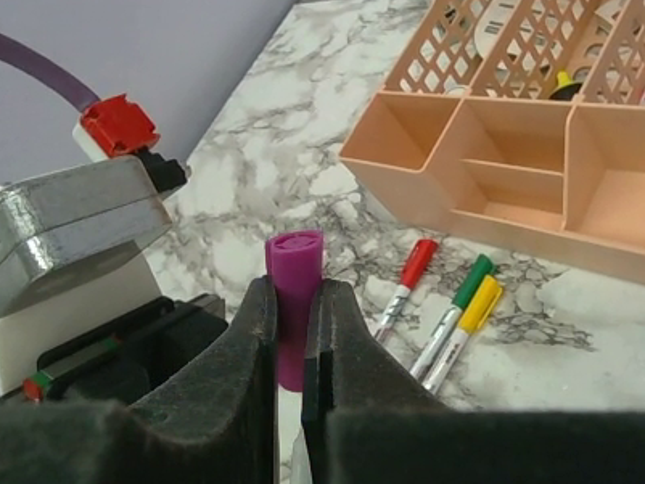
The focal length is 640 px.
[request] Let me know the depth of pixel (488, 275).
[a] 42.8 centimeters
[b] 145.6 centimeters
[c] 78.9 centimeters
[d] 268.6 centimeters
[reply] [a] 42.8 centimeters
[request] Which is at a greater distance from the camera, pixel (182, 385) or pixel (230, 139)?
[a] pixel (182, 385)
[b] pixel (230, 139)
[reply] [b] pixel (230, 139)
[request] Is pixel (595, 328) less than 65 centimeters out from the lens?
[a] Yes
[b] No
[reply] [a] Yes
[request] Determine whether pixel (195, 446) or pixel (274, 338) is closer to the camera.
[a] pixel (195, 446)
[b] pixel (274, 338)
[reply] [a] pixel (195, 446)
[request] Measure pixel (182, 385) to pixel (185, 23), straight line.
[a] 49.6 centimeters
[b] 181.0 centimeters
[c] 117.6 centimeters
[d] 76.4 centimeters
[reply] [d] 76.4 centimeters
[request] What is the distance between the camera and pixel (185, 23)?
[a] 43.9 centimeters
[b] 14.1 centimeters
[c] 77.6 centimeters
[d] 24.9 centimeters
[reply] [c] 77.6 centimeters
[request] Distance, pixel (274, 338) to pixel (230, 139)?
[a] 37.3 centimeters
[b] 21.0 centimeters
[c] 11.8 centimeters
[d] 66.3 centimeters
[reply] [d] 66.3 centimeters
